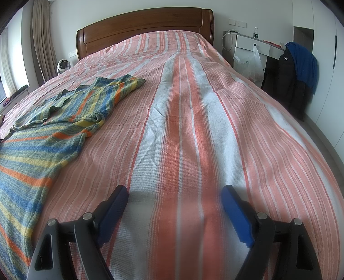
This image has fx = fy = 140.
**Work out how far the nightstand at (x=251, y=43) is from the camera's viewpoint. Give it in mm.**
1003 mm

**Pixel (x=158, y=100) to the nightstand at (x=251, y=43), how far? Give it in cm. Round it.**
148 cm

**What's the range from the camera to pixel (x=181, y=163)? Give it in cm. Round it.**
13 cm

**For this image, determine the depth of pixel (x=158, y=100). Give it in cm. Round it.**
24 cm

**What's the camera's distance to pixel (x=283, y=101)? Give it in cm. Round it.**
119 cm

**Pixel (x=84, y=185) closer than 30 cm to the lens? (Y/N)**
Y

